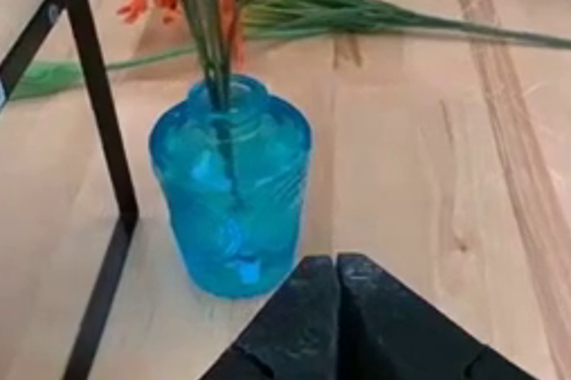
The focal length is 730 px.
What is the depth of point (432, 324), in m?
0.079
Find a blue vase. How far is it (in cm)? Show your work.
Location: (230, 154)
Endpoints: (168, 208), (306, 166)
Span in pixels = √((306 - 168)² + (208 - 166)²) = 144 px
Physical span ≈ 6.3 cm
Depth = focal length × physical span / span in pixels = 730 × 6.3 / 144 = 31.9 cm
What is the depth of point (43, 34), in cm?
27.2
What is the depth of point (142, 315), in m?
0.346
